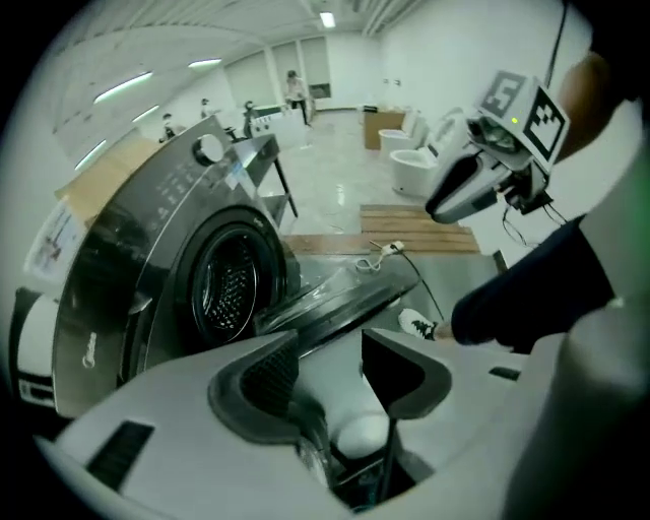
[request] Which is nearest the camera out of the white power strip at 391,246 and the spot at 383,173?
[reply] The nearer one is the white power strip at 391,246.
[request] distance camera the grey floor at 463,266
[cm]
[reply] Around 83.5 cm.
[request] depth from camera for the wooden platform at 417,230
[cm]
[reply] Looks like 114.5 cm.
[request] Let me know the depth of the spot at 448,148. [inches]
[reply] Approximately 36.3 in.
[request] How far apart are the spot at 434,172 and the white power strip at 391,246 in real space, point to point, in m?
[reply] They're about 1.024 m apart.
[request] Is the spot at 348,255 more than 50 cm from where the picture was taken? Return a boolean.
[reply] true
